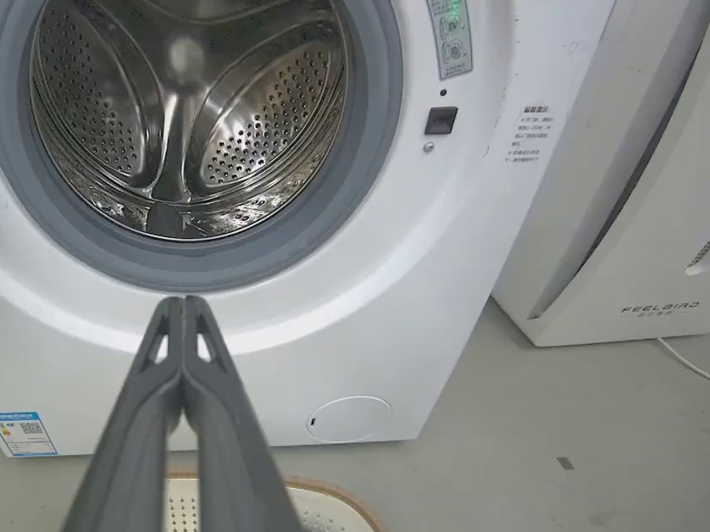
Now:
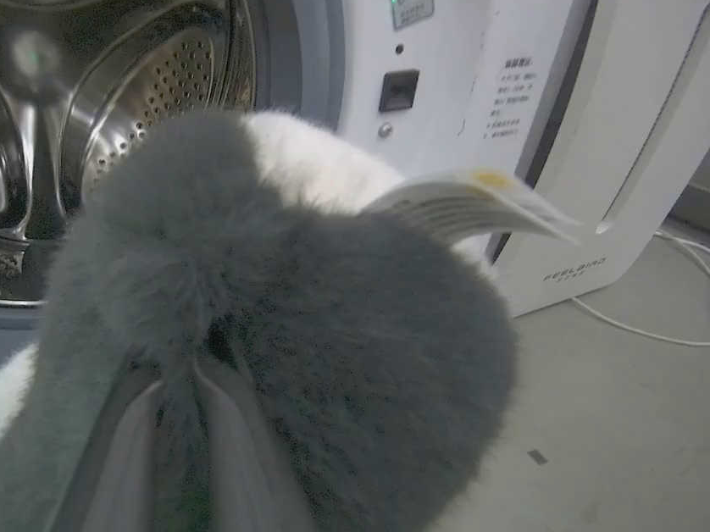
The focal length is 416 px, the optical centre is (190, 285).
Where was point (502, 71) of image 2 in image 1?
[522, 114]
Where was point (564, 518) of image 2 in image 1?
[571, 517]
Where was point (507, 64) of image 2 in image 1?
[526, 110]
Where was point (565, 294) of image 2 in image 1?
[649, 332]
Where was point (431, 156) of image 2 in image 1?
[463, 170]
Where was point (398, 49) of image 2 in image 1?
[442, 92]
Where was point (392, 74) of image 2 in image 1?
[436, 109]
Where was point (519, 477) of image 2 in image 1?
[539, 475]
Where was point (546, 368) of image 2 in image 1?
[603, 394]
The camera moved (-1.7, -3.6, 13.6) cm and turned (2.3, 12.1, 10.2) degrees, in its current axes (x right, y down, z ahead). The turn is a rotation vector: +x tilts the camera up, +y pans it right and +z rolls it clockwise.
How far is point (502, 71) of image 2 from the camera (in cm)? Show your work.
In image 1: (522, 114)
Lens distortion: too large to triangulate
Depth ≈ 22.9 cm
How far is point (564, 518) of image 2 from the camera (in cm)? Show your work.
In image 1: (571, 517)
Lens distortion: too large to triangulate
Depth ≈ 47.8 cm
